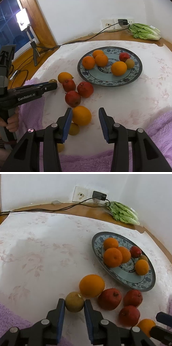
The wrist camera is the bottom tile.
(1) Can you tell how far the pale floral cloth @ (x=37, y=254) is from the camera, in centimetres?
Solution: About 17.4 centimetres from the camera.
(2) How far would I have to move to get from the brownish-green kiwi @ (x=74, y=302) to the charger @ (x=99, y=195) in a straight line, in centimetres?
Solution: The distance is about 51.9 centimetres.
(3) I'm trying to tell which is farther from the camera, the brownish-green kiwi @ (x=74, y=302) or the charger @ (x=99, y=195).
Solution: The charger is further.
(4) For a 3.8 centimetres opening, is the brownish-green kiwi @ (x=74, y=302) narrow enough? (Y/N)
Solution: Y
